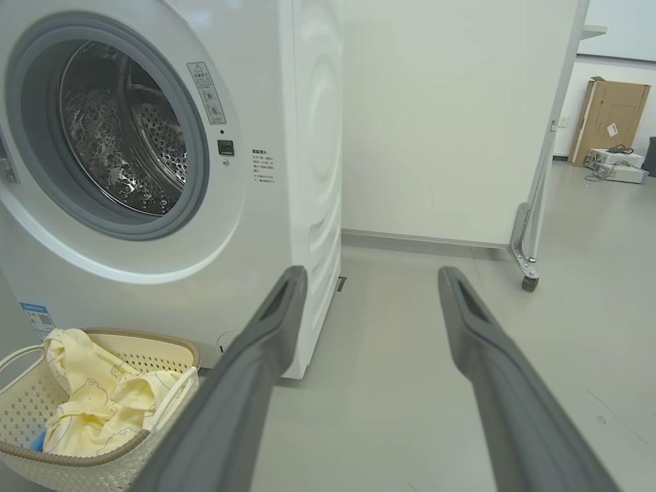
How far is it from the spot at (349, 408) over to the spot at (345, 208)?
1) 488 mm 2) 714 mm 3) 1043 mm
2)
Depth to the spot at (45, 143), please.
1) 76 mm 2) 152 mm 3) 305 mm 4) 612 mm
4)
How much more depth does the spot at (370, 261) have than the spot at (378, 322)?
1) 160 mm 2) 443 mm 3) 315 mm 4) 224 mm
3)
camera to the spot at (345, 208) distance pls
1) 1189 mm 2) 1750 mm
1)
